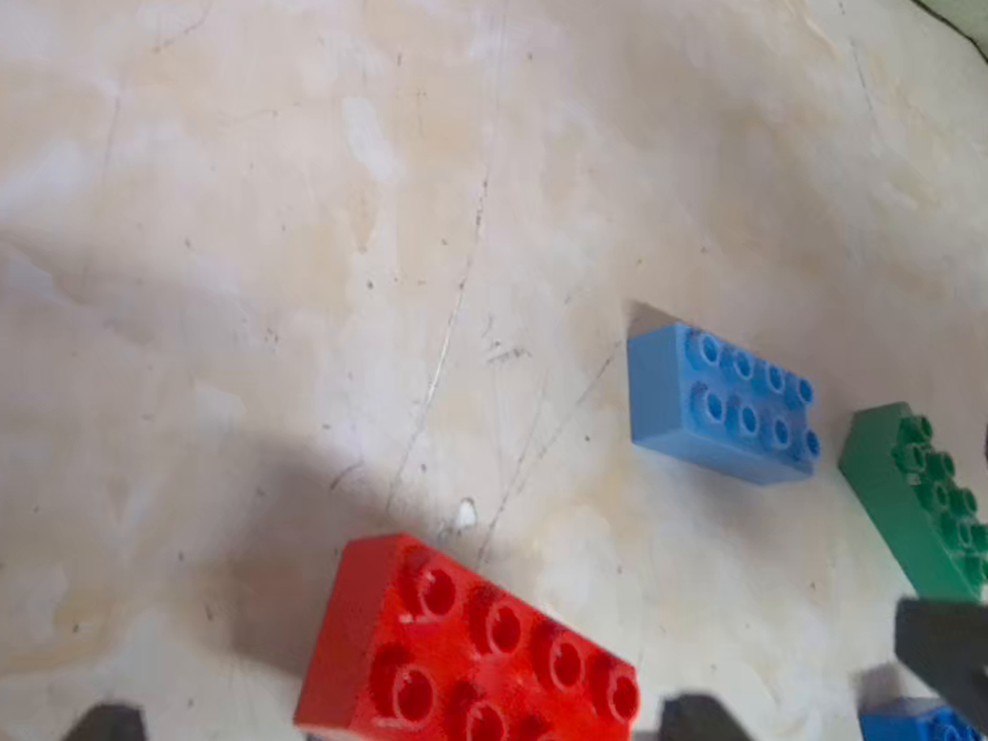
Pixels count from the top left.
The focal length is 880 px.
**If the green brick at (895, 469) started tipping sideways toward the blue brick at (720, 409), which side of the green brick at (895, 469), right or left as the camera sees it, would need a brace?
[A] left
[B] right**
A

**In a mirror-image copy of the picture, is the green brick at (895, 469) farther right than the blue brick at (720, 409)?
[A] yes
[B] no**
B

